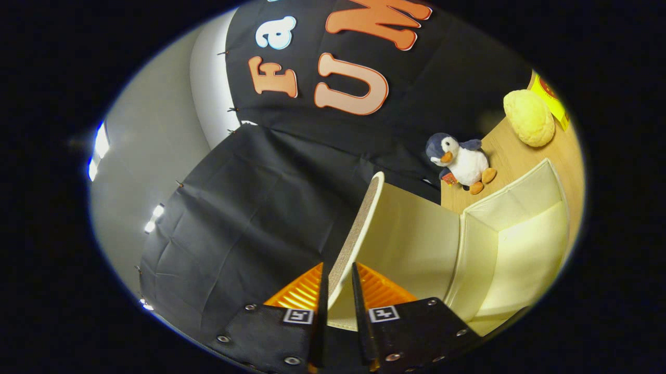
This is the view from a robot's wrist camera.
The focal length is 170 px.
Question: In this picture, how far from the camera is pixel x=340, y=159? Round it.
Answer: 92 centimetres.

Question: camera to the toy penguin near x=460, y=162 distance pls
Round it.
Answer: 38 centimetres.

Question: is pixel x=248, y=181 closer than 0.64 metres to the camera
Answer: No.

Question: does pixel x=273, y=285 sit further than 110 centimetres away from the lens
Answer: No.

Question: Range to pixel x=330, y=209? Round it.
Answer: 80 centimetres.

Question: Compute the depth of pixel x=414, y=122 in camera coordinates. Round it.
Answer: 60 centimetres.

